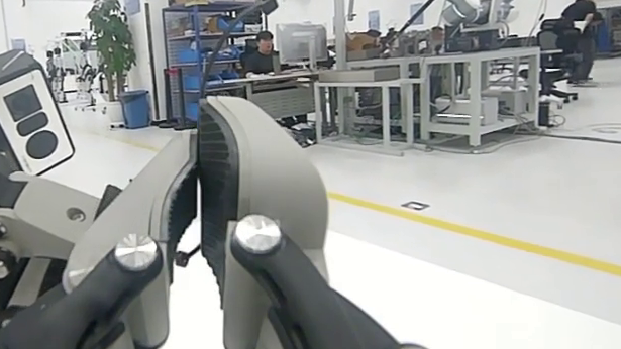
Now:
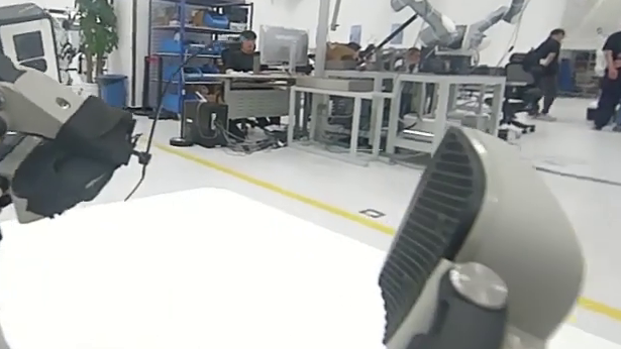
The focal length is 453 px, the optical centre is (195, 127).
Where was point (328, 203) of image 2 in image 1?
[367, 198]
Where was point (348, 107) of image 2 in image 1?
[376, 97]
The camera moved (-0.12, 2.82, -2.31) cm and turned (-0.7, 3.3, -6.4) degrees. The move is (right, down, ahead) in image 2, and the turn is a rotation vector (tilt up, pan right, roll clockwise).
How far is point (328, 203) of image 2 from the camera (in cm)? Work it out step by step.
Match in image 1: (367, 198)
Lens distortion: small
Without the rotation = (367, 198) rotated by (0.7, -3.3, 6.4) degrees = (329, 208)
Disparity in y = 208 - 203 = 5 px, too small to triangulate
Estimated depth ≈ 281.0 cm
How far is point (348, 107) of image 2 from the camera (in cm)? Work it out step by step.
Match in image 1: (376, 97)
Lens distortion: small
Without the rotation = (376, 97) rotated by (0.7, -3.3, 6.4) degrees = (349, 111)
Disparity in y = 111 - 107 = 4 px, too small to triangulate
Estimated depth ≈ 415.3 cm
